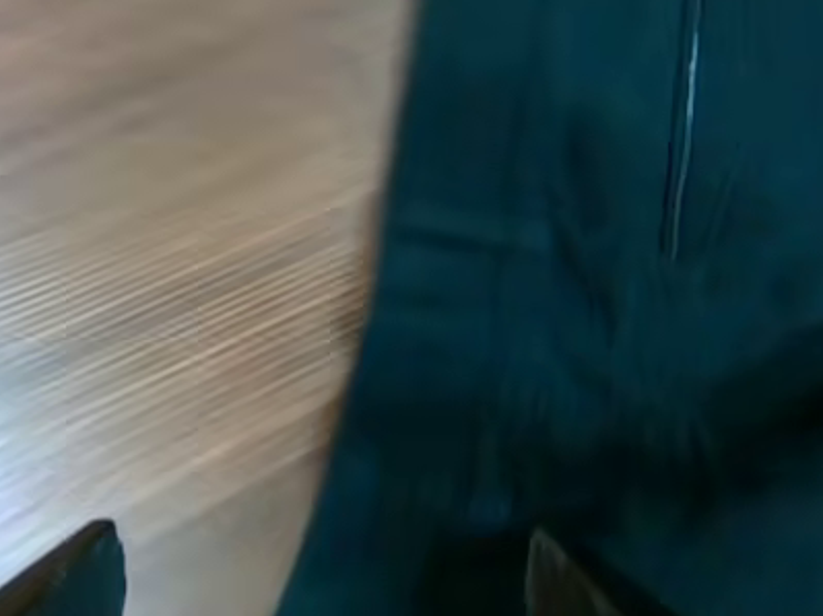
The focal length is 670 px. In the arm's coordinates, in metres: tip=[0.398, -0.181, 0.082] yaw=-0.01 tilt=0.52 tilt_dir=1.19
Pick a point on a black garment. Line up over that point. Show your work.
Black garment: at (694, 394)
Where the gripper would land: (260, 445)
Offset right in the picture ~ 0.136 m
Offset up in the picture ~ 0.012 m
Picture right, in the arm's axes = (cos(yaw), sin(yaw)) = (cos(-0.01), sin(-0.01)) = (1.000, -0.010)
Picture up, in the arm's axes = (-sin(yaw), cos(yaw)) = (0.010, 1.000)
Move = offset right * picture right + offset up * picture up = 0.136 * (1.000, -0.010) + 0.012 * (0.010, 1.000) = (0.136, 0.011) m
Goal = tip + move = (0.398, -0.181) + (0.136, 0.011) = (0.534, -0.170) m
Distance to move = sqrt(0.136**2 + 0.011**2) = 0.136 m
Lined up to begin with (within 0.02 m)? 0.136 >= 0.02, so no
